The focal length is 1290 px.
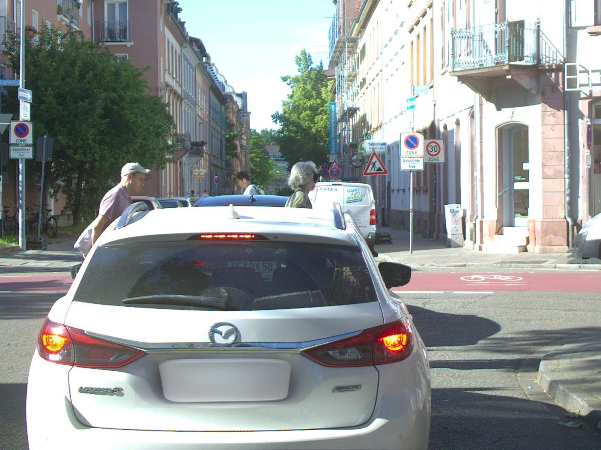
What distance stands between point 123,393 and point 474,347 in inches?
308

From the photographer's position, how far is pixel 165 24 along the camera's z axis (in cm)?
6868

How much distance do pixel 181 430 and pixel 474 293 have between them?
13.5 meters

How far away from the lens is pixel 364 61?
78.7 metres

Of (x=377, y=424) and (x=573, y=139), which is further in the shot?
(x=573, y=139)

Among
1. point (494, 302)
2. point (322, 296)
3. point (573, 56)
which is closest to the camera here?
point (322, 296)

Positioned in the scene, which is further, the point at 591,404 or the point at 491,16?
the point at 491,16

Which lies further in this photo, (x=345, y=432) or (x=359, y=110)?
(x=359, y=110)

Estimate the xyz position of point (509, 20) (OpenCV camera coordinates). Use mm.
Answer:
(4912, -4797, 30233)

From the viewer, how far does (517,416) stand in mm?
9024

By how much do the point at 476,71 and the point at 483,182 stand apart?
2.96 m

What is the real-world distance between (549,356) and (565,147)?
1769cm

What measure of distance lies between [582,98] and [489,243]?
14.1 ft

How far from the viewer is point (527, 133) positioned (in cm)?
3668

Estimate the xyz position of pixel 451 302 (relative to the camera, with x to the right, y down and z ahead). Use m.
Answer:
(2.03, 1.03, 17.26)

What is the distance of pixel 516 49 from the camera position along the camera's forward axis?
1194 inches

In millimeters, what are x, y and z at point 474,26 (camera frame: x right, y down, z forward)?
(4514, -5116, 33181)

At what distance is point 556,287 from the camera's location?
63.3ft

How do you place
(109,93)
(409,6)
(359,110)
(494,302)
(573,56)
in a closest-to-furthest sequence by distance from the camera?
1. (494,302)
2. (573,56)
3. (109,93)
4. (409,6)
5. (359,110)

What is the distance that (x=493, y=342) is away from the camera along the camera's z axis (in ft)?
42.5

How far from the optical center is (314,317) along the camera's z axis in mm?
5271

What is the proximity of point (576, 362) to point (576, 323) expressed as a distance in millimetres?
3740

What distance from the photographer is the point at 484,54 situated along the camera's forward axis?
3215 centimetres
